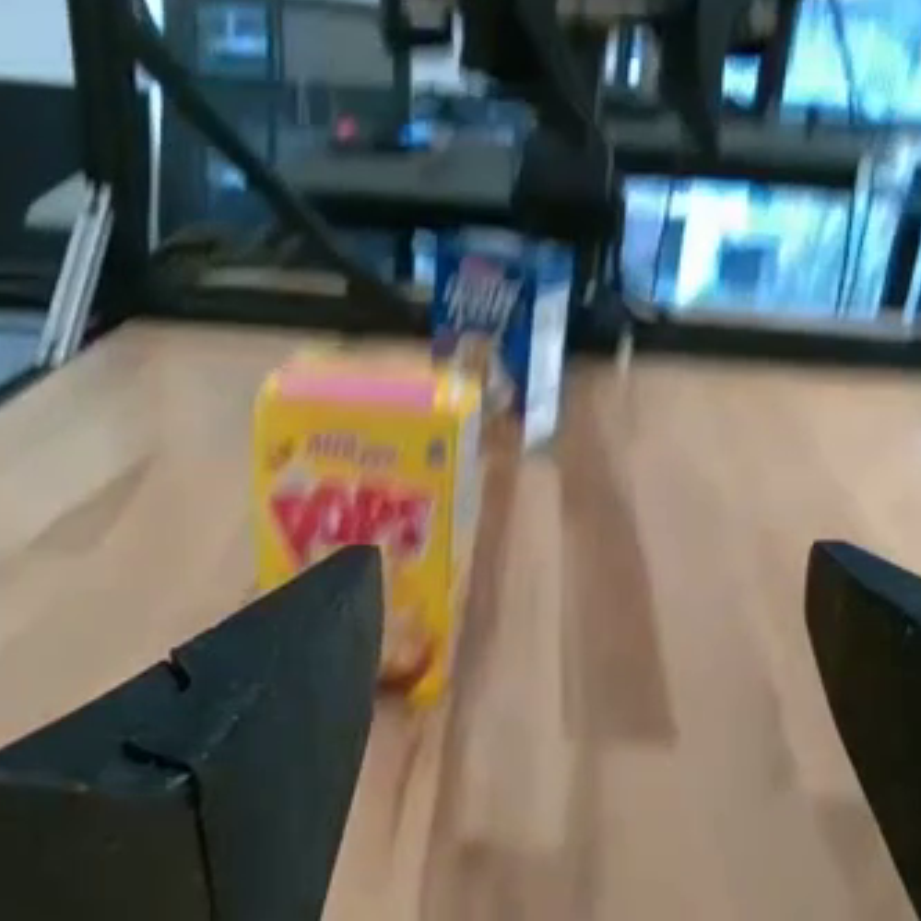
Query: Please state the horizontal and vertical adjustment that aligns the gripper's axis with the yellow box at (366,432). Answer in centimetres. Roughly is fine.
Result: Left by 6 centimetres and down by 6 centimetres
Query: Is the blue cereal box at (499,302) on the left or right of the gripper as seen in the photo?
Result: Left
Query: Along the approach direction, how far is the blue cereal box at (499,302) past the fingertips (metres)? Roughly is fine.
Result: Roughly 0.43 metres
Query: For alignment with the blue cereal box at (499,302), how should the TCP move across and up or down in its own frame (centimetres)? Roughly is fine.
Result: Left by 2 centimetres and down by 6 centimetres
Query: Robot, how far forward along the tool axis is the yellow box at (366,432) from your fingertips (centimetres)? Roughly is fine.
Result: Roughly 19 centimetres
